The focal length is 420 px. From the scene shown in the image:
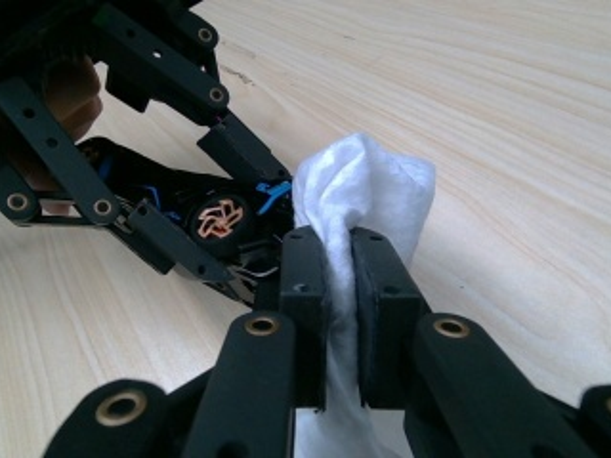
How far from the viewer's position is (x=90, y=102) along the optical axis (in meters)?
0.175

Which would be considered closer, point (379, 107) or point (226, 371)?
point (226, 371)

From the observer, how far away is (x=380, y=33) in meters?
0.316

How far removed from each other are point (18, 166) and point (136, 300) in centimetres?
10.6

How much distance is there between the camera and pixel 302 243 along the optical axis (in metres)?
0.092

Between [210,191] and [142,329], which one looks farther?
[142,329]

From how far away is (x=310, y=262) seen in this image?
83 millimetres

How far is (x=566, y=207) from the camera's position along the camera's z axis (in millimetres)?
184

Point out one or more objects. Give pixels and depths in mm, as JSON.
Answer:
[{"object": "white wet wipe", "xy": [367, 197], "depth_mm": 101}]

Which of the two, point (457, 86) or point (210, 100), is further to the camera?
point (457, 86)

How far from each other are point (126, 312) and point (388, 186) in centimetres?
16.0

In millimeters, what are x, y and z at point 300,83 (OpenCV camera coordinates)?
(-4, -106, 300)

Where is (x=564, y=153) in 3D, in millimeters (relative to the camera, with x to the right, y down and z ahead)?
(123, -36, 202)

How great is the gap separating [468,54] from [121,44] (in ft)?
0.727

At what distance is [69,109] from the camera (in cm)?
16.2

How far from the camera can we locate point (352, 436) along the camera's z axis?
8.6 cm

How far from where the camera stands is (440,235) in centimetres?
19.0

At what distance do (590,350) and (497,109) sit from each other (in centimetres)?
13.8
